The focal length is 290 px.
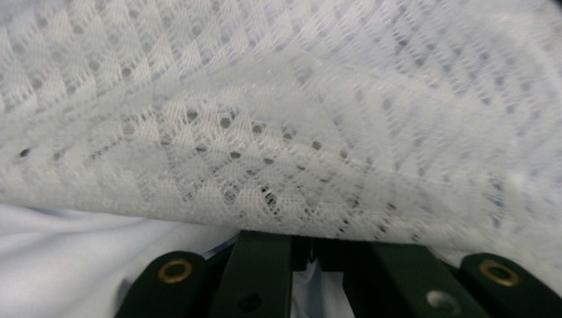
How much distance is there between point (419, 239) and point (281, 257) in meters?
0.03

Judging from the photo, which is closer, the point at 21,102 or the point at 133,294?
the point at 133,294

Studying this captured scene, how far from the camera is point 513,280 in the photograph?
56 mm

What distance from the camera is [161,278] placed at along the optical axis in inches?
2.12

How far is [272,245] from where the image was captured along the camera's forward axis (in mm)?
64

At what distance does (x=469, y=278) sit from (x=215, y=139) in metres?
0.08

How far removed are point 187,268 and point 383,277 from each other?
0.04 m

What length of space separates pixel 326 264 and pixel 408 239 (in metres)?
0.02

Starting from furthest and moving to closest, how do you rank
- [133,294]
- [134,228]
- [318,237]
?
[134,228], [318,237], [133,294]

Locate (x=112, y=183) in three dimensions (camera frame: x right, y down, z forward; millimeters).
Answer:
(-51, 8, 87)

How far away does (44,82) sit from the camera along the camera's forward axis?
10.7 cm

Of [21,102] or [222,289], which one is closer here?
[222,289]

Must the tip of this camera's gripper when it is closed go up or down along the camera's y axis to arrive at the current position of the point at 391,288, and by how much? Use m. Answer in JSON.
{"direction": "down", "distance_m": 0.019}

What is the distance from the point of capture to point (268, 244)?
0.06m

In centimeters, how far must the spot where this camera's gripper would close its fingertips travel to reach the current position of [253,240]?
5.1

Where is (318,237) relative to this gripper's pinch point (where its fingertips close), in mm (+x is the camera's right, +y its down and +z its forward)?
(1, 14, -38)

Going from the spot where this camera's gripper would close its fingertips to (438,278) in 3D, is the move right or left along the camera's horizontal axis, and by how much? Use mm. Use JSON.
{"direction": "right", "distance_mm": 21}

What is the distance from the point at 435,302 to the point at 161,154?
0.08 metres

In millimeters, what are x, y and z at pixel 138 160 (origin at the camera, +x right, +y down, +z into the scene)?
(-44, 1, 89)

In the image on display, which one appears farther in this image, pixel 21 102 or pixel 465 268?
pixel 21 102

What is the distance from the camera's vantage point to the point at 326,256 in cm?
7.6

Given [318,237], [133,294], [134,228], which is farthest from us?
[134,228]

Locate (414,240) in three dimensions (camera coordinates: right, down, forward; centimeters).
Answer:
(3.2, 1.9, 6.8)

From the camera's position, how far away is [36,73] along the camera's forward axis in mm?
108

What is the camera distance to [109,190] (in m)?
0.09

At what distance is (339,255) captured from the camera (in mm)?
76
